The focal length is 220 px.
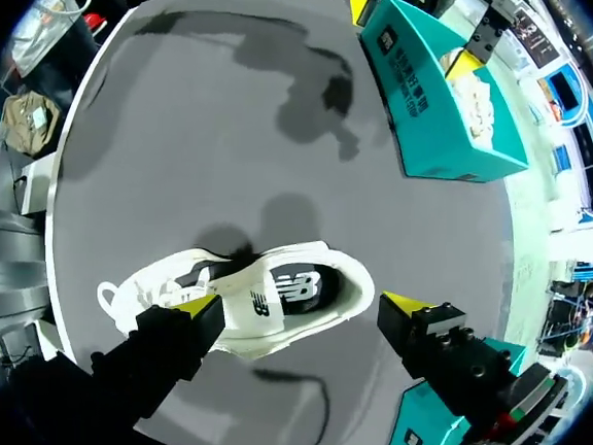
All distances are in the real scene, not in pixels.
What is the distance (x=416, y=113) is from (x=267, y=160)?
9.39 inches

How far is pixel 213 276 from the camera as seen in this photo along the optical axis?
184 mm

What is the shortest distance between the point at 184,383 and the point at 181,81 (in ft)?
1.525

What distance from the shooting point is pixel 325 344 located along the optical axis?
0.267m

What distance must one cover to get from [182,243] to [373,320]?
0.283 m

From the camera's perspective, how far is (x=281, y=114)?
291mm

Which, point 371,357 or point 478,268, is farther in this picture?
point 478,268

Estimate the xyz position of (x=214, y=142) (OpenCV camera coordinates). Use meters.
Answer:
(-0.111, -0.108, 0.268)

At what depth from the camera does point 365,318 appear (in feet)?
0.926

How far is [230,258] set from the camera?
0.257 m

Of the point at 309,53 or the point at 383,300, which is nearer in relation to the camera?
the point at 383,300

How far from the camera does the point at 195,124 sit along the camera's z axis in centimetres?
26.5

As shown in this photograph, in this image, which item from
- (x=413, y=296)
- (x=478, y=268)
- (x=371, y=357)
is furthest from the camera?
(x=478, y=268)

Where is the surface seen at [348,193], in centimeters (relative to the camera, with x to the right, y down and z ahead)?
(7.2, -4.1, 29.7)

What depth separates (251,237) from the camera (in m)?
0.265

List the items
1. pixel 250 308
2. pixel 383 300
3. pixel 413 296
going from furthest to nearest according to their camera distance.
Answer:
1. pixel 413 296
2. pixel 250 308
3. pixel 383 300

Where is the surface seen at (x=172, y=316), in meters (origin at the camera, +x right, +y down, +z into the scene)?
(-0.050, 0.038, 0.072)

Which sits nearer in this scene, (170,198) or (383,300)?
(383,300)

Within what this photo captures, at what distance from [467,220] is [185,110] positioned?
548 millimetres

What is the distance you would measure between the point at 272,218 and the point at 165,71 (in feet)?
1.075

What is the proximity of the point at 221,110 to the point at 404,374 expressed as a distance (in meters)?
0.527

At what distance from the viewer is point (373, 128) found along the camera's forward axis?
1.051 feet

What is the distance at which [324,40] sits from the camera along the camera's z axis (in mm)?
333
